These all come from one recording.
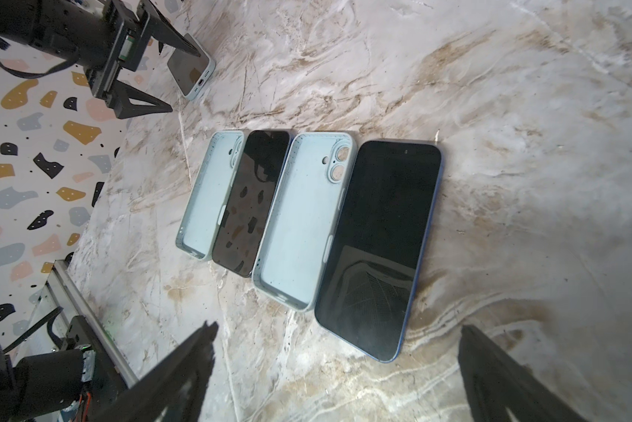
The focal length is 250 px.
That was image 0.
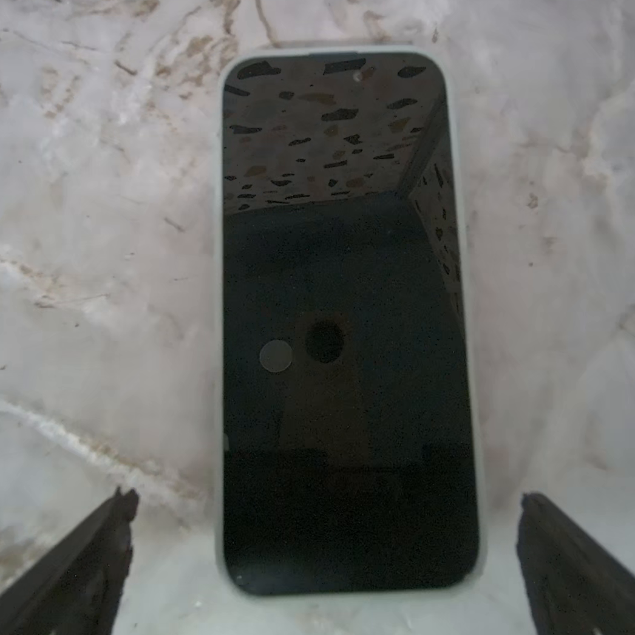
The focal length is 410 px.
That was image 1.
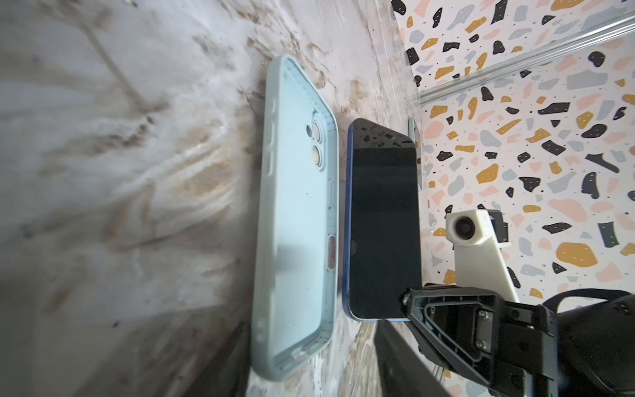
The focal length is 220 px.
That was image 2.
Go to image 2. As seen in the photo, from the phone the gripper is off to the left.
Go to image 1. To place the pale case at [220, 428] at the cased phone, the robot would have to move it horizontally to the right in the image.
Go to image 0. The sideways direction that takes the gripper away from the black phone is left.
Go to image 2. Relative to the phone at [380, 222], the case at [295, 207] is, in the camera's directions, 0.062 metres left, 0.011 metres up and 0.044 metres back.
